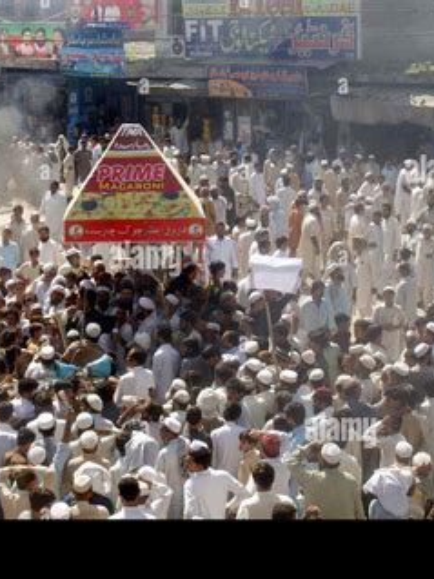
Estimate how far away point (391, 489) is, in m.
5.75
